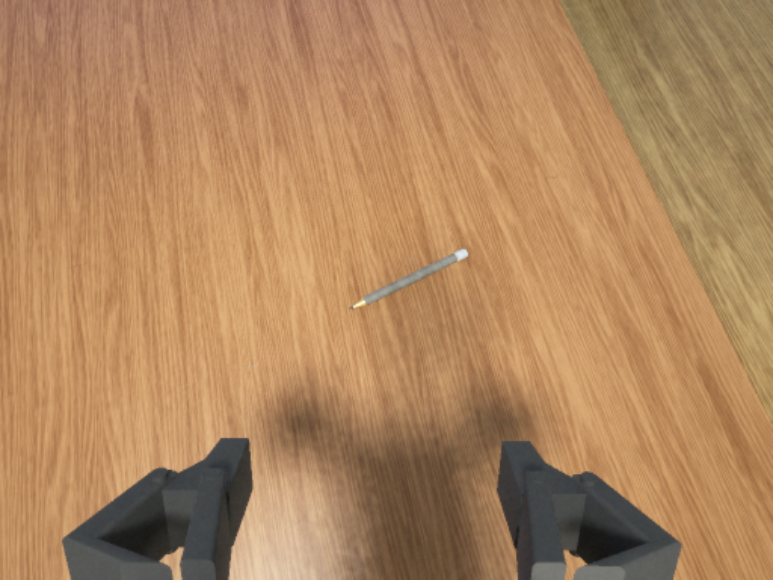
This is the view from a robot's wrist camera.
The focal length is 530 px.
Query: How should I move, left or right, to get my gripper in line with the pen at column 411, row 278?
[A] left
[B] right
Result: B
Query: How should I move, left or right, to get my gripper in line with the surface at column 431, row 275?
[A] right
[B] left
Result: A
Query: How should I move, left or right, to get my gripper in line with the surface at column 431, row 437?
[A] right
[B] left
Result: A
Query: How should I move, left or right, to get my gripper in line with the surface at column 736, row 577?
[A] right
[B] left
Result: A
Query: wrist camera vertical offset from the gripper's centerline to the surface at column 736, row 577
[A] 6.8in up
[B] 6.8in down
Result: B
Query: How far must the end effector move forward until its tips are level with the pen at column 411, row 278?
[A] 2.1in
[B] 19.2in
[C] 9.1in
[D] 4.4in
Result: C
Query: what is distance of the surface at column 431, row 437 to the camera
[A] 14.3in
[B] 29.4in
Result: A
